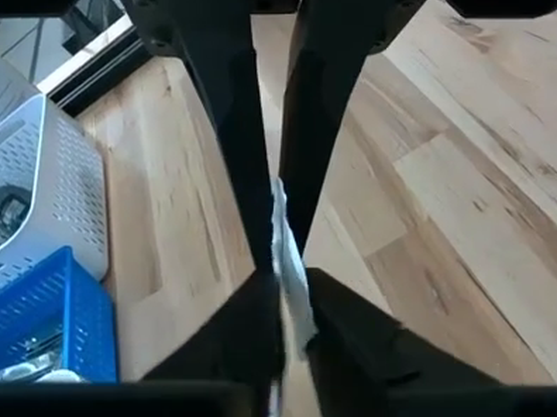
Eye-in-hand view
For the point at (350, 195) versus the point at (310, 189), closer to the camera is the point at (310, 189).
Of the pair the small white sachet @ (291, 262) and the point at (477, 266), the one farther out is the point at (477, 266).
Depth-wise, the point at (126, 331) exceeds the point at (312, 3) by 8.8 in.
